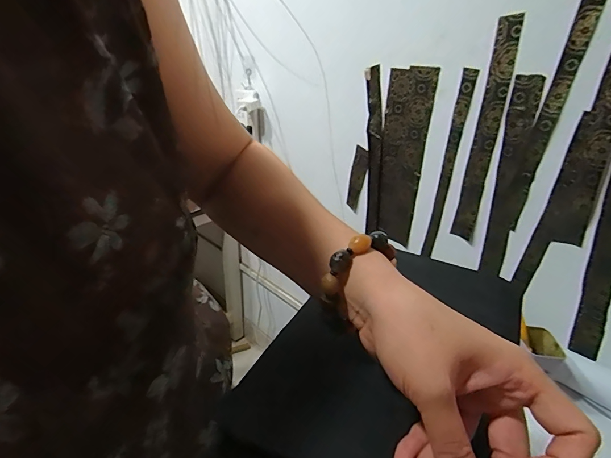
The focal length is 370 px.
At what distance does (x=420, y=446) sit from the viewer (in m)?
0.212

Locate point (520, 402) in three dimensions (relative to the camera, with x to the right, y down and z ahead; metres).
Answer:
(0.115, 0.092, 0.197)

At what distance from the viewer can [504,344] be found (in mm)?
205

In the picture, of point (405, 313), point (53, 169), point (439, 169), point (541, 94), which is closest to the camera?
point (53, 169)

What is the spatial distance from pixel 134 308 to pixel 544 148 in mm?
708

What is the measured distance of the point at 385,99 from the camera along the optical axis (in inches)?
33.44

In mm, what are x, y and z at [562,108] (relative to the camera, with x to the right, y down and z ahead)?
(426, -198, 628)

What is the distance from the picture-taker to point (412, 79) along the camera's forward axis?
793mm

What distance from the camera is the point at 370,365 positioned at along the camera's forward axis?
270 millimetres

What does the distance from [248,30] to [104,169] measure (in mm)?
998

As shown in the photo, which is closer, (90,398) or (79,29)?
(79,29)

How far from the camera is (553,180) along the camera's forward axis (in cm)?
65.8

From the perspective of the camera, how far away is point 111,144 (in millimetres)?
189

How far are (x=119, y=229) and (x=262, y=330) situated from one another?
1.353 meters

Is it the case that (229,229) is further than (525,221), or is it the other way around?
(525,221)

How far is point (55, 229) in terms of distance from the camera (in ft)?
0.549

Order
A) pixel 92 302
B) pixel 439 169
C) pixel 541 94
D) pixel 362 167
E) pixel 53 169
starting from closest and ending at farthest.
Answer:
pixel 53 169, pixel 92 302, pixel 541 94, pixel 439 169, pixel 362 167

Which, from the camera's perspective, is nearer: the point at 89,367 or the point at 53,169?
the point at 53,169

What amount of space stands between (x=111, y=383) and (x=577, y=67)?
745 mm

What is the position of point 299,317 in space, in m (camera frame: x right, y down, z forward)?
(-0.004, 0.071, 0.291)

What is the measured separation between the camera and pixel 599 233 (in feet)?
2.082

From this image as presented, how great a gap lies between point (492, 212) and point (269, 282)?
88.2cm

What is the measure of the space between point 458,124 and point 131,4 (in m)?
0.698
